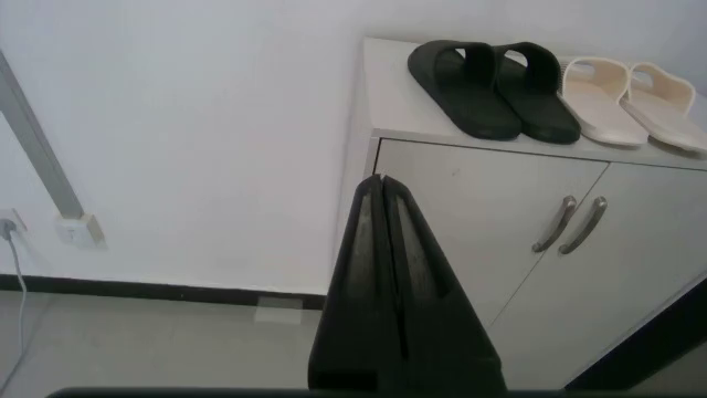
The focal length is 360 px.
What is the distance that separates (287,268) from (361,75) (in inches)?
24.97

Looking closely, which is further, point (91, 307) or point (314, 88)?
point (91, 307)

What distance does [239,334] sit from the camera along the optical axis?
1043mm

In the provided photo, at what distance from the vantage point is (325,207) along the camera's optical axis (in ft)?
2.799

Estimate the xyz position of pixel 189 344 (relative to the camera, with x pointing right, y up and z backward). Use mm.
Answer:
(-463, -401, -1007)

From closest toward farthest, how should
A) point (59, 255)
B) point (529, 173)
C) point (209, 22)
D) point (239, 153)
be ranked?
point (529, 173)
point (209, 22)
point (239, 153)
point (59, 255)

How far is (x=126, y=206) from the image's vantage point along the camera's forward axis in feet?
2.745

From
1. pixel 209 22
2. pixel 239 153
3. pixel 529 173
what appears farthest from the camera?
pixel 239 153

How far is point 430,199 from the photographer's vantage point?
434mm

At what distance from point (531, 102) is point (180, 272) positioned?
0.960m

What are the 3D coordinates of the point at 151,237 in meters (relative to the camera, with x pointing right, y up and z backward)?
(-0.511, -0.086, -0.905)

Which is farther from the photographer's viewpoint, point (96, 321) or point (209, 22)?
point (96, 321)

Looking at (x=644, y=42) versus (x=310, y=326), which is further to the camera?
(x=310, y=326)

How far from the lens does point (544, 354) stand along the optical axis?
76.9cm

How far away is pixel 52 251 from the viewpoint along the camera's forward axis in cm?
92.8

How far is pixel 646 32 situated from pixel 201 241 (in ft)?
3.470

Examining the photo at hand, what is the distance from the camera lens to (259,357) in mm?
1013

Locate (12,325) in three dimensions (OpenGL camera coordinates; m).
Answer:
(-0.937, -0.338, -0.970)

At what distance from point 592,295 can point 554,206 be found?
274 millimetres

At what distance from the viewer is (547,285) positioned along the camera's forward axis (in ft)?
1.938

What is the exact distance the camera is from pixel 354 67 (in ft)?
2.121

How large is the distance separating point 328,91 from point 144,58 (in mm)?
330

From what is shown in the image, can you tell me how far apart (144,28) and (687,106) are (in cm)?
83.0
